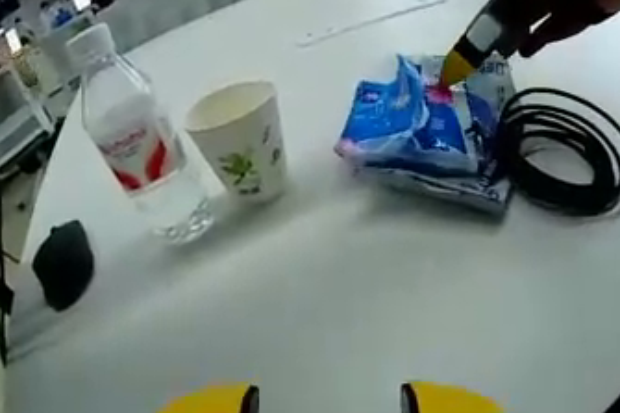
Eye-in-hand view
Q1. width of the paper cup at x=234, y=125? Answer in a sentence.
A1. I'd say 6.0 centimeters.

